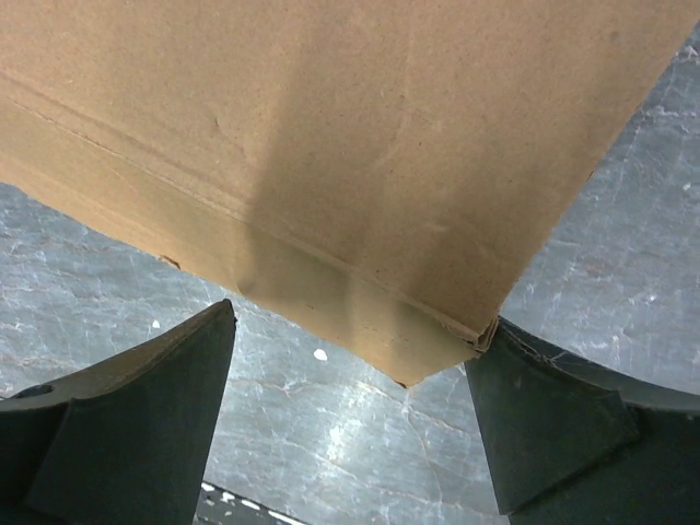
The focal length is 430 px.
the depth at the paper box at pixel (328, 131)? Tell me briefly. The paper box at pixel (328, 131) is at a depth of 9.5 cm.
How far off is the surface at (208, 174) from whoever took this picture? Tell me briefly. In camera coordinates, the surface at (208, 174) has a depth of 10.5 cm.
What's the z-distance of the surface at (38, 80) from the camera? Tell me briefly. The surface at (38, 80) sits 10.3 cm from the camera.
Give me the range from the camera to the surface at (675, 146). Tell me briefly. The camera sees the surface at (675, 146) at a depth of 15.7 cm.
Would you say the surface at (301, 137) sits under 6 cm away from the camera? No.
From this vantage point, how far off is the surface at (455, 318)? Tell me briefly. The distance between the lens and the surface at (455, 318) is 10.8 cm.
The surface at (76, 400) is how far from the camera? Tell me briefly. Measured from the camera, the surface at (76, 400) is 6.7 cm away.
